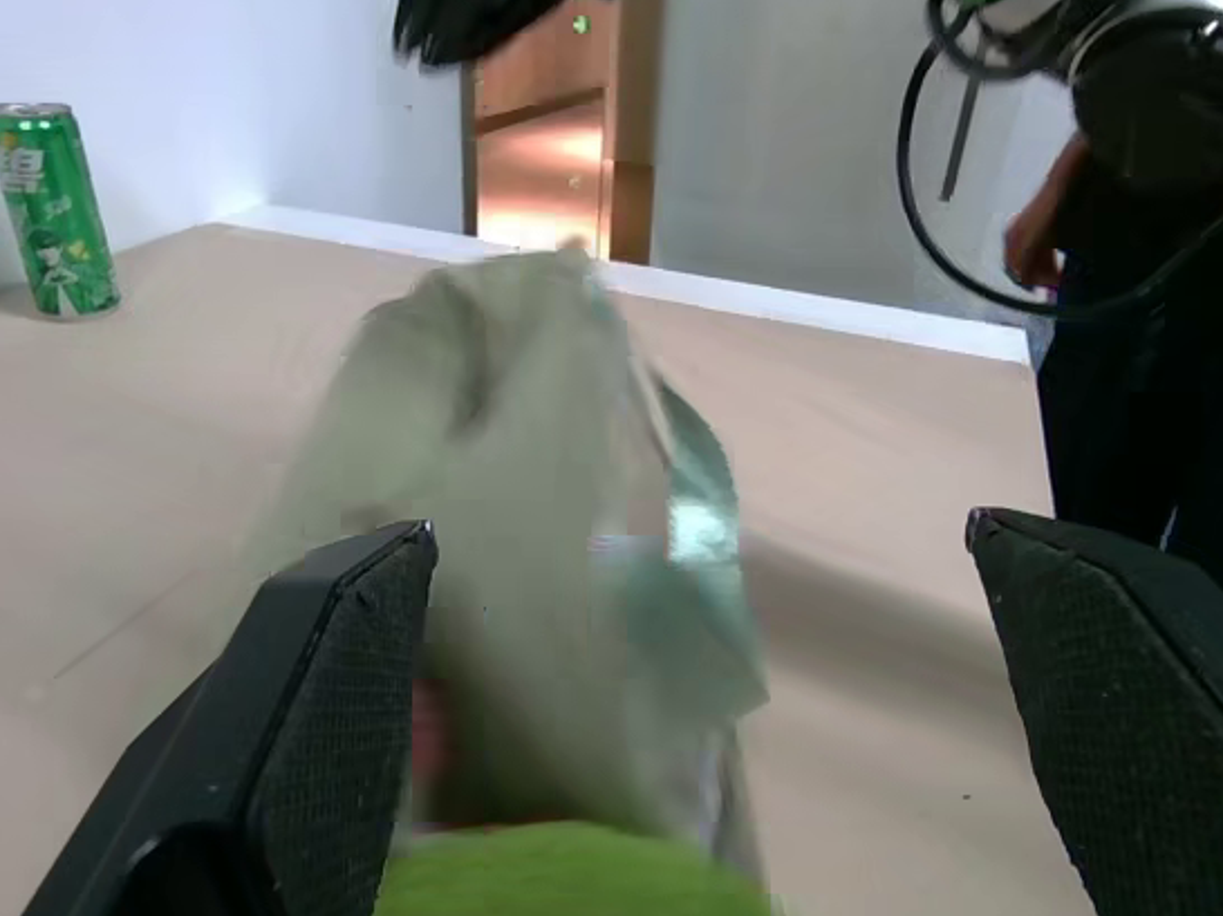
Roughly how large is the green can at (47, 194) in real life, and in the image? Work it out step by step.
Physical span ≈ 13.5 cm
Edge pixels: (25, 106), (77, 314)
Apparent span = √((77 − 25)² + (314 − 106)²) = 214 px
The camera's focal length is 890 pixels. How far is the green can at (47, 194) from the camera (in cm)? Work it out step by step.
Distance from the camera = focal length × physical span ÷ apparent span = 890 × 13.5 ÷ 214 = 56.1 cm
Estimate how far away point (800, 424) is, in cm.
57.2
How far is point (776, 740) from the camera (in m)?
0.34
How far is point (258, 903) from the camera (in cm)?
6.0
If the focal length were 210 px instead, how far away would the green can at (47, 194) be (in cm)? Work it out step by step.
Distance from the camera = focal length × physical span ÷ apparent span = 210 × 13.5 ÷ 214 = 13.2 cm
